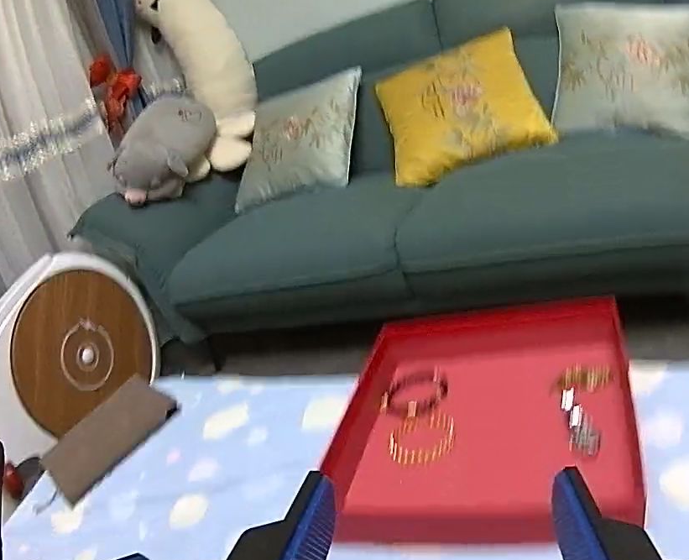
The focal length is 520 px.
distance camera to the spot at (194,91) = 186.7 cm.
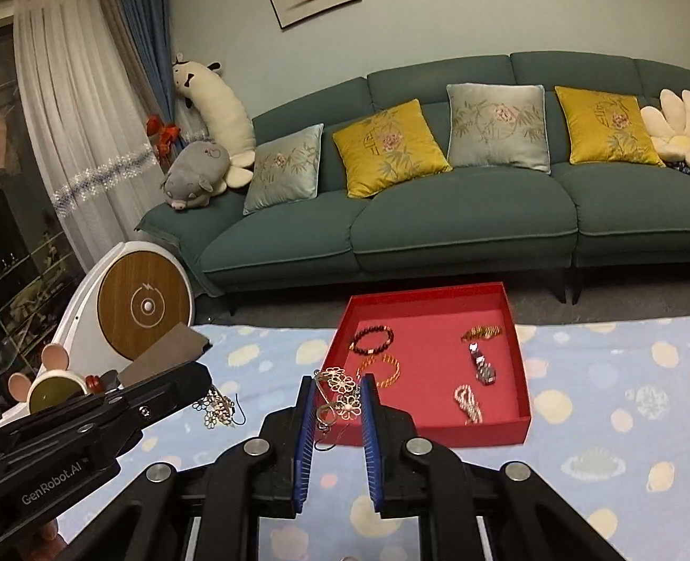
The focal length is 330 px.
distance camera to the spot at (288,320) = 134.4 cm.
